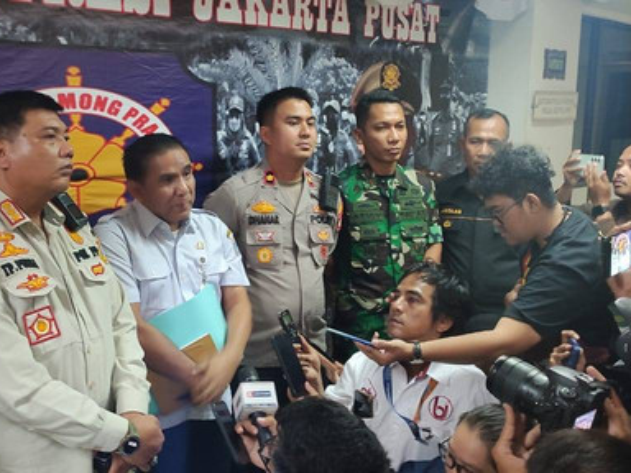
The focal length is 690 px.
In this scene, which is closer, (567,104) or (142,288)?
(142,288)

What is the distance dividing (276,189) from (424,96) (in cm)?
133

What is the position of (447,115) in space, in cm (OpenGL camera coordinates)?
(72, 66, -385)

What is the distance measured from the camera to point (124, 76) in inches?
104

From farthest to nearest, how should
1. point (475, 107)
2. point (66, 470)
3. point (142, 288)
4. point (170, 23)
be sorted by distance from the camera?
1. point (475, 107)
2. point (170, 23)
3. point (142, 288)
4. point (66, 470)

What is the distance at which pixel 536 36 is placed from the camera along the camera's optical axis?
14.2ft

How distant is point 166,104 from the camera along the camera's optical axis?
2.78 m

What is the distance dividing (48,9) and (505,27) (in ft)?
9.06

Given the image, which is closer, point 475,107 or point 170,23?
point 170,23

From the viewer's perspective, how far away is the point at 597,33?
16.4 ft

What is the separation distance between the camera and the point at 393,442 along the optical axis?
2218mm

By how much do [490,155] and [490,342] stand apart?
1.04 metres

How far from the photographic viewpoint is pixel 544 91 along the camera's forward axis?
450cm

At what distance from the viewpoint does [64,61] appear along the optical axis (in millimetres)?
2497

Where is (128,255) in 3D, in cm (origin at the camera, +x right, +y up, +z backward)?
(-62, -6, -226)

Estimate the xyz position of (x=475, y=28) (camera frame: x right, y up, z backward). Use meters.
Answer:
(0.91, 1.18, -4.01)

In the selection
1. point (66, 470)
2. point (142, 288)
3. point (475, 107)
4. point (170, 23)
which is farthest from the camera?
point (475, 107)

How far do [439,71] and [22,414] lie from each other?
9.46 feet

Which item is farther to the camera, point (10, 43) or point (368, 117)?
point (368, 117)

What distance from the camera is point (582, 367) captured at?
2375 mm

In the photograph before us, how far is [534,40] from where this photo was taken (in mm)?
4317

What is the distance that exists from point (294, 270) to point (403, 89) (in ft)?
4.51

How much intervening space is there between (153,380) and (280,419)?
2.80 ft
